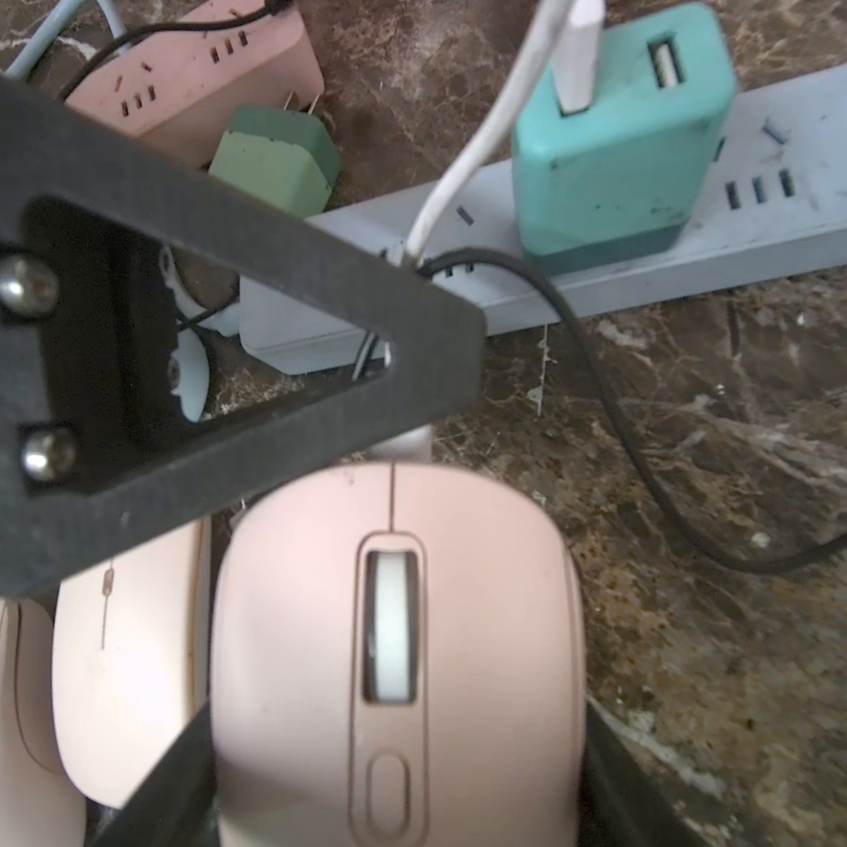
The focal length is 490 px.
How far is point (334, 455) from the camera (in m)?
0.080
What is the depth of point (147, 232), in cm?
6.5
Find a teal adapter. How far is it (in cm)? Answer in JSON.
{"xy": [608, 164], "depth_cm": 10.1}
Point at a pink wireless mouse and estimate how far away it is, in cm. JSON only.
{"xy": [399, 684], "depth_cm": 6.8}
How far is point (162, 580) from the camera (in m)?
0.163
